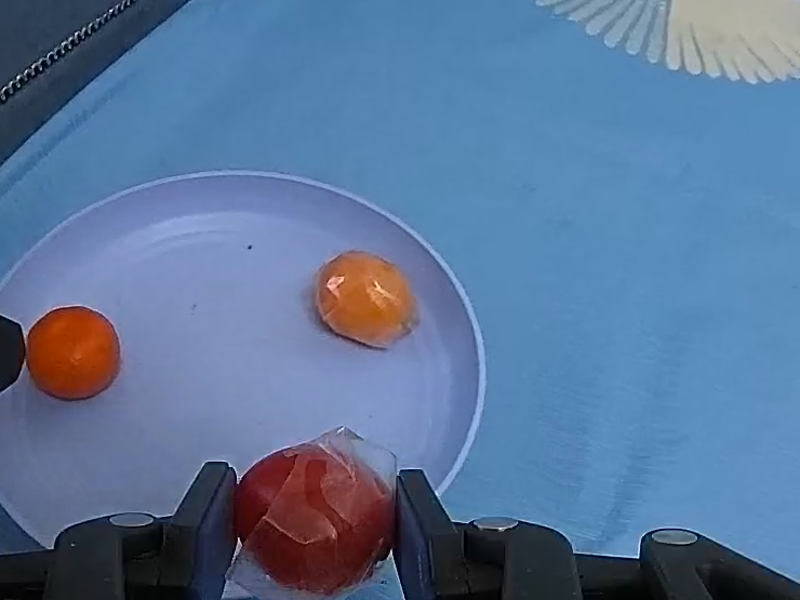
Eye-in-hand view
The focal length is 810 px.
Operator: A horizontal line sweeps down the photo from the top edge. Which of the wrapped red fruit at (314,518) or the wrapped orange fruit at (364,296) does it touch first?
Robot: the wrapped orange fruit
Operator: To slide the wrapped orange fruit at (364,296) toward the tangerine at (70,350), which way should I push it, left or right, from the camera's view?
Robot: left
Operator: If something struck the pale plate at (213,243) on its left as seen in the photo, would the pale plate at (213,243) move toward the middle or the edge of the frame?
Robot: the middle
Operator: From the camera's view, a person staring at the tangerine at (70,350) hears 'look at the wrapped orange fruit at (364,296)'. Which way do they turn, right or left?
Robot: right
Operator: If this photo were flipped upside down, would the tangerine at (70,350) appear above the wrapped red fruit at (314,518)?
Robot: no
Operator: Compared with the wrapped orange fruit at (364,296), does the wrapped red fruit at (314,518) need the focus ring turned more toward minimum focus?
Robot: yes
